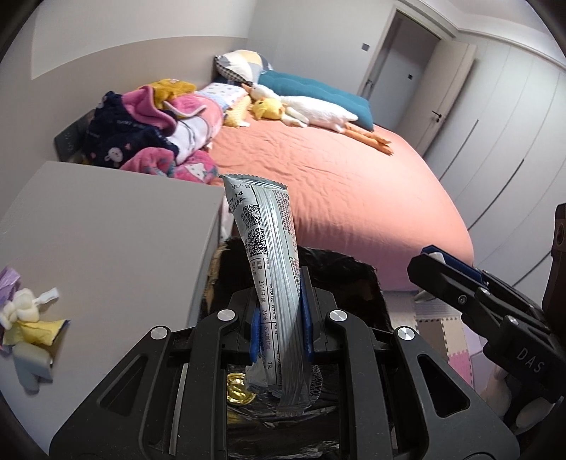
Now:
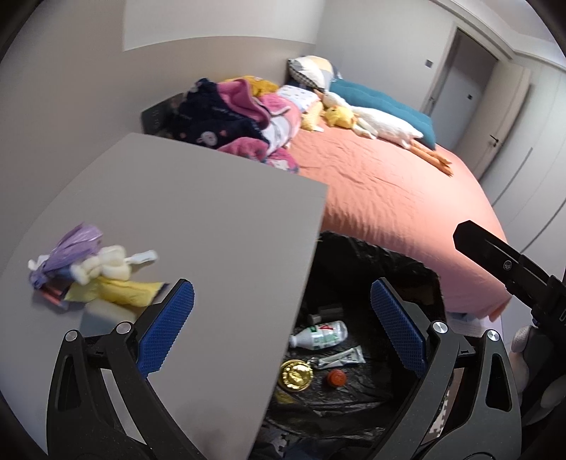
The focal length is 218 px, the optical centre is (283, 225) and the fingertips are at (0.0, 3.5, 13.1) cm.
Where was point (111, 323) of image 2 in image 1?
[32, 363]
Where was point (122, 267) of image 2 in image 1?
[31, 309]
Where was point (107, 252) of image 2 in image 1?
[18, 296]
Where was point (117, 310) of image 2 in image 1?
[35, 350]
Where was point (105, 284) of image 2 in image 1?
[23, 326]
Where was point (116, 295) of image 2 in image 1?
[32, 336]
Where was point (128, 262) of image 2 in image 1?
[36, 303]
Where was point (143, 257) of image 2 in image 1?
[48, 296]
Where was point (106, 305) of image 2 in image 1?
[26, 347]
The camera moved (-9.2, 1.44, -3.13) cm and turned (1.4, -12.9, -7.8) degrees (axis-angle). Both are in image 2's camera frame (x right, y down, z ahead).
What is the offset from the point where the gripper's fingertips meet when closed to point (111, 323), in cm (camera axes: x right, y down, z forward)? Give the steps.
In image 1: (32, 363)
Lens distortion: too large to triangulate
Depth by eye ≈ 14.7 cm
Right of the camera ≈ -16.9 cm
Down from the camera ≈ 9.6 cm
From the fingertips = (right, down, depth) - fingertips = (-16.9, 9.6, 14.7) - (0.0, 3.5, 13.1) = (-16.9, 6.1, 1.6) cm
Between the fingers? no
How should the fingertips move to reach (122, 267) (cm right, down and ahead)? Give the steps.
In image 1: (31, 309)
Lens distortion: too large to triangulate
Depth by eye ≈ 18.7 cm
Right of the camera ≈ -17.7 cm
Down from the camera ≈ 4.6 cm
From the fingertips = (right, down, depth) - fingertips = (-17.7, 4.6, 18.7) - (0.0, 3.5, 13.1) = (-17.7, 1.1, 5.6) cm
Between the fingers? no
